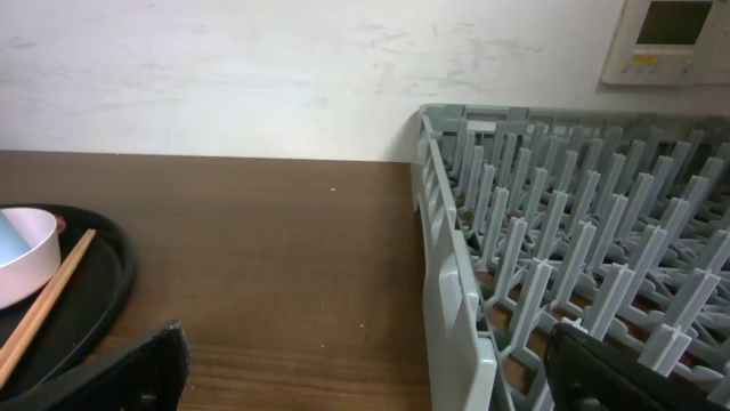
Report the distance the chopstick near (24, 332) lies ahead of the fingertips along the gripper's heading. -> 5.6 in along the approach axis.
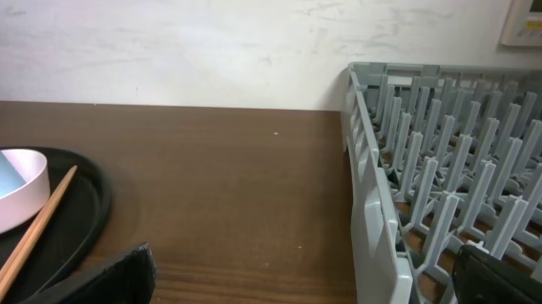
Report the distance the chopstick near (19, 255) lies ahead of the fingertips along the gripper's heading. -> 5.5 in along the approach axis.
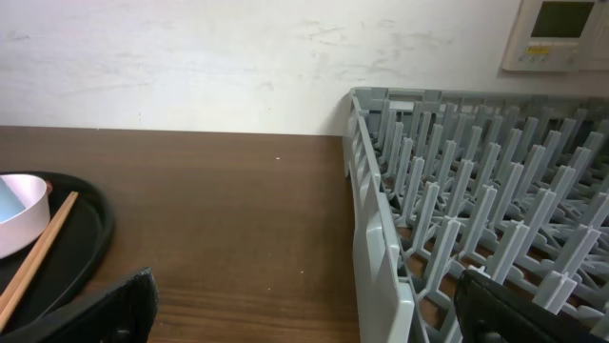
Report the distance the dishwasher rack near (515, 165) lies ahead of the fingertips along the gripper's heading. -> 9.0 in along the approach axis.
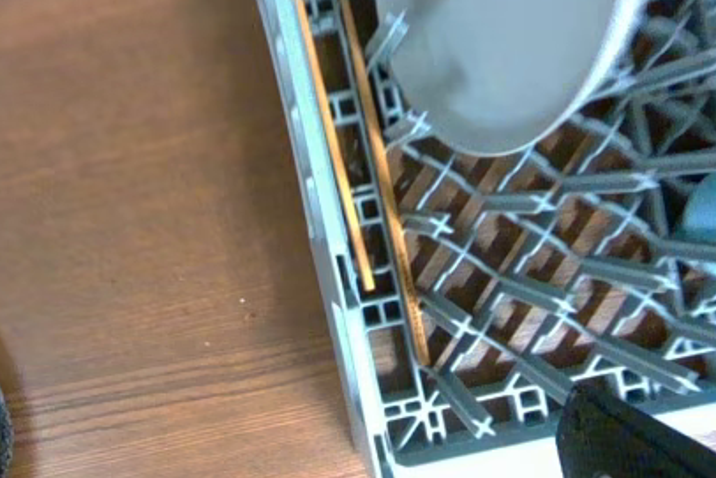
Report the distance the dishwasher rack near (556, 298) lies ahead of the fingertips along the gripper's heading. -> 6.9 in along the approach axis.
